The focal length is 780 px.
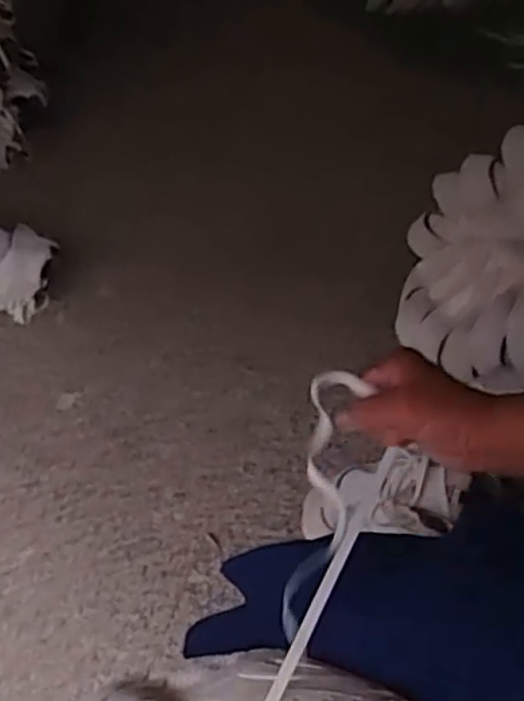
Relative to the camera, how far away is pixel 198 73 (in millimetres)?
1850

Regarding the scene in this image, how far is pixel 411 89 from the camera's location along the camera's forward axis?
161.5 cm

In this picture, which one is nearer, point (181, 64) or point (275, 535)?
point (275, 535)

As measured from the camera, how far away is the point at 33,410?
1.27 m

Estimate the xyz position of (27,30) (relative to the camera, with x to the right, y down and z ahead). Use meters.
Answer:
(-0.460, -0.618, 1.730)

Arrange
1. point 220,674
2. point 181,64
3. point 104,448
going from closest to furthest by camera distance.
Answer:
point 220,674 < point 104,448 < point 181,64

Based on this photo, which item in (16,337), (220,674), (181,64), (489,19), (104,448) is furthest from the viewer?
(181,64)

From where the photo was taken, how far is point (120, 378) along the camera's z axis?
1283mm

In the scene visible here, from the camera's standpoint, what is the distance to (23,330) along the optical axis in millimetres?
1390

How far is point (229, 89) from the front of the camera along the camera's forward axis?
172.9cm

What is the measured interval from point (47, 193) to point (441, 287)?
107.1 cm

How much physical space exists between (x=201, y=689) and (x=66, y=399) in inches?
33.20

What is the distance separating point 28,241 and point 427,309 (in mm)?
732

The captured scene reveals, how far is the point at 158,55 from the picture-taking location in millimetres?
1850

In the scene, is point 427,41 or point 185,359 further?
point 427,41

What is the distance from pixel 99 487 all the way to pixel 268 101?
956mm

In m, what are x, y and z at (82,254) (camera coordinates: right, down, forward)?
(-0.323, -0.165, 1.498)

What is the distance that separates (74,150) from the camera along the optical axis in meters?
1.79

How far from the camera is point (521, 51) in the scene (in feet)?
4.98

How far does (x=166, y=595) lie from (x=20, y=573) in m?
0.21

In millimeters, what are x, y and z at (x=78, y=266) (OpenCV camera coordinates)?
(-327, -142, 1480)

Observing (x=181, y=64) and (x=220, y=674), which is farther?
(x=181, y=64)

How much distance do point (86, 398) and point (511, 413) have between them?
0.90 m
